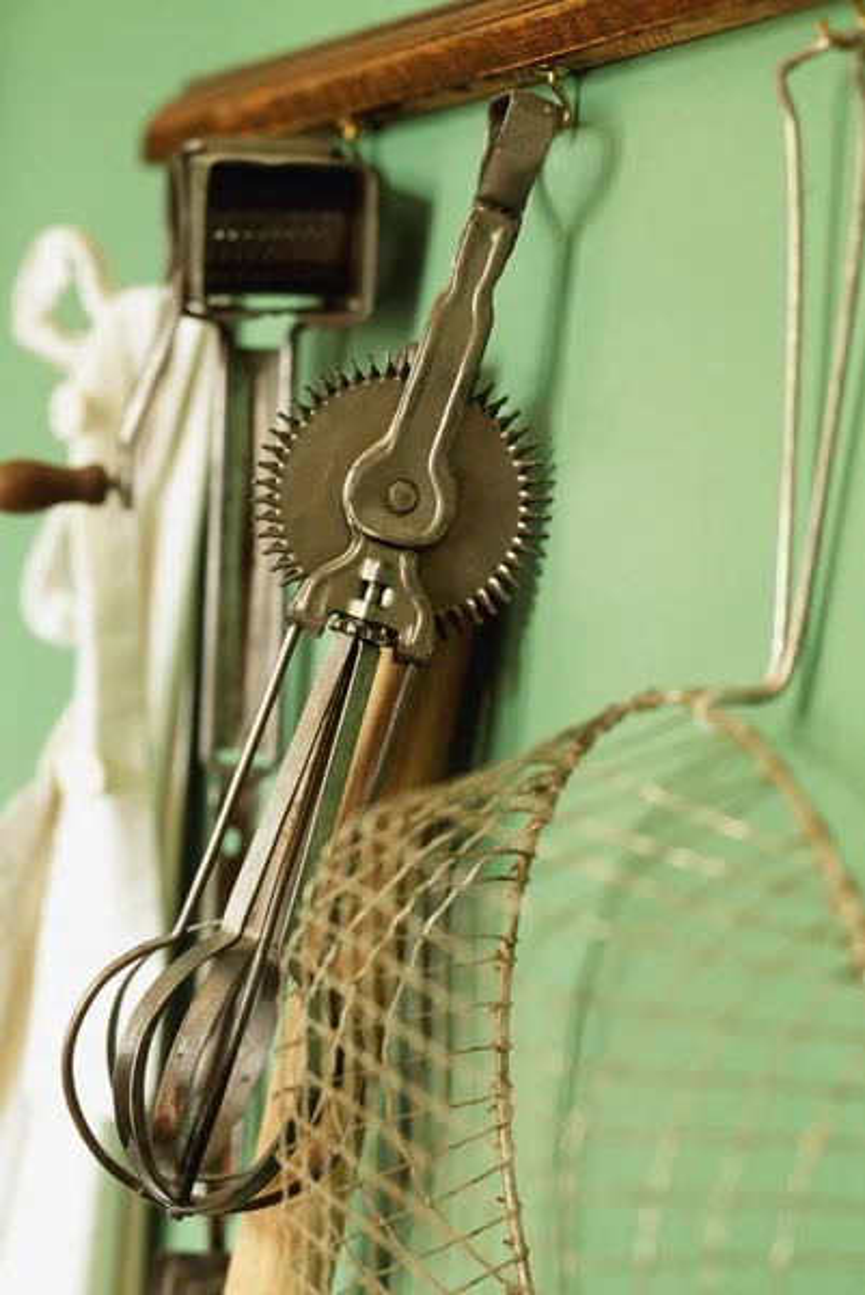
Looking at this photo, what's the depth of the metal grater? Use mm. Answer: 698
how far the metal grater at (275, 229) from the hanging kitchen utensil at (374, 594)
Use mm. Answer: 132
In three-dimensional space, how far apart are pixel (702, 283) and the metal gear wheel at (473, 465)? Use mm. Answer: 71
Tell me the distance between the camera and the metal gear wheel. Use mm. Answer: 628
Depth check: is pixel (39, 1024) in front of pixel (732, 406) from the camera's point of view? Reply YES or NO. Answer: NO
